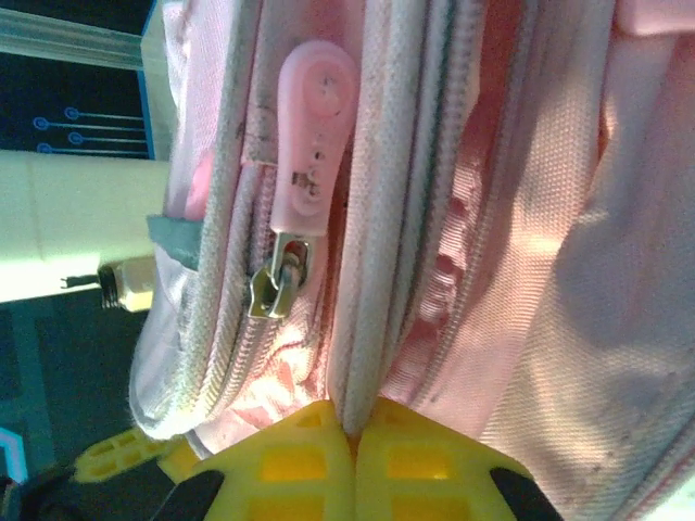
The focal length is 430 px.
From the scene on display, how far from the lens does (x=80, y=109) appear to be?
61.8 cm

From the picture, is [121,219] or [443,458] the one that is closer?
[443,458]

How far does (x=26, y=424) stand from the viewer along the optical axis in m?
0.561

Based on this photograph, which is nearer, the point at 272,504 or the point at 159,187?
the point at 272,504

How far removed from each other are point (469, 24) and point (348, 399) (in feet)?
0.222

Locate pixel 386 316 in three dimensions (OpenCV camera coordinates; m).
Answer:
(0.007, 0.009, 0.077)

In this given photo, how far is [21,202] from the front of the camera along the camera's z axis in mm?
392

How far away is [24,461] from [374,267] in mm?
699

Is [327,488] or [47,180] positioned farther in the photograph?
[47,180]

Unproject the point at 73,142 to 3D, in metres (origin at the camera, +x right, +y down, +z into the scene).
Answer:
(-0.400, -0.177, 0.610)

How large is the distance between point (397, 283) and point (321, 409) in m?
0.030

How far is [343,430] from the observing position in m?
0.076

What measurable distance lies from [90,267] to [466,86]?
0.461 metres

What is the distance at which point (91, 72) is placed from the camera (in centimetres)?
62.9

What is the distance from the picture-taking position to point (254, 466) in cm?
6.6

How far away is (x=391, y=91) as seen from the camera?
6.7 cm

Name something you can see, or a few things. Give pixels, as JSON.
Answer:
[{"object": "metal slider", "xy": [273, 284]}, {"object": "bag", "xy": [543, 217]}]

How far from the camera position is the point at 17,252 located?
1.258ft
